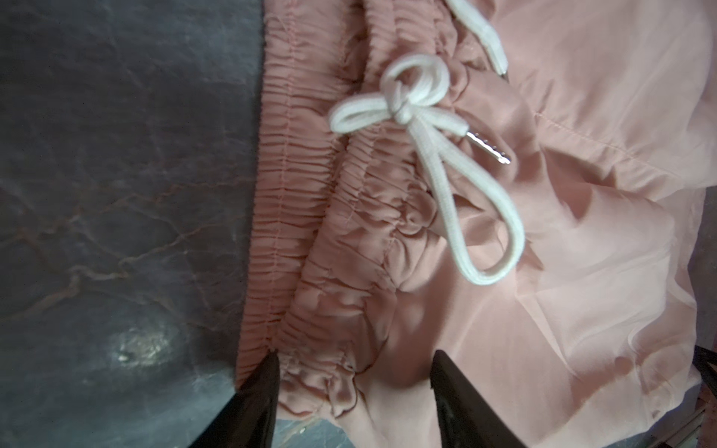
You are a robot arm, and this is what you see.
> Suppose the robot is aiming for the white drawstring seen at [426, 127] but is positioned above the waistband seen at [310, 232] by mistake. To fix this, should it move left or right?
right
> If this shot were printed on clear film and looked at from the back, would the waistband seen at [310, 232] appear on the right or left of the white drawstring seen at [426, 127]?
right
